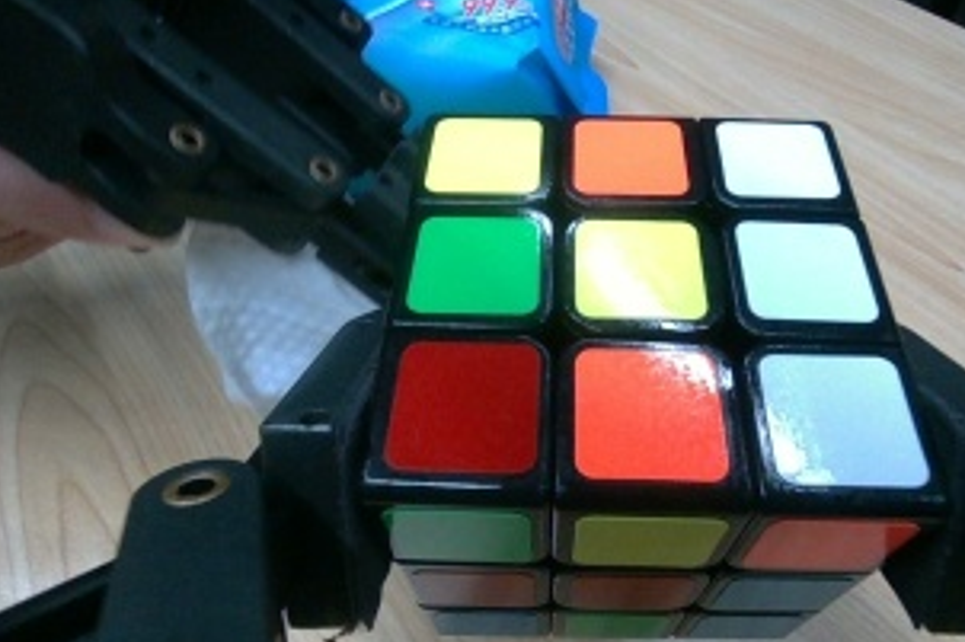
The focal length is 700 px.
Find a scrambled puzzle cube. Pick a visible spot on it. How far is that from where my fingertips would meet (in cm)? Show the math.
Where the fingertips would meet: at (603, 365), depth ≈ 11.2 cm
Scrambled puzzle cube: at (637, 305), depth ≈ 6.9 cm
Forward = object depth - fingertip depth = 6.9 - 11.2 = -4.3 cm
Right of the fingertips ≈ 0.0 cm
Down from the fingertips ≈ -0.9 cm
Distance = √(forward² + right² + down²) = √((-4.3)² + 0.0² + (-0.9)²) = 4.4 cm
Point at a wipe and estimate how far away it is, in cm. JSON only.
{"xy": [263, 317], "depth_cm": 13.8}
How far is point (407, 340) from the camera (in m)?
0.067
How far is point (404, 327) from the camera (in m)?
0.068
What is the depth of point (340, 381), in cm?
6.7
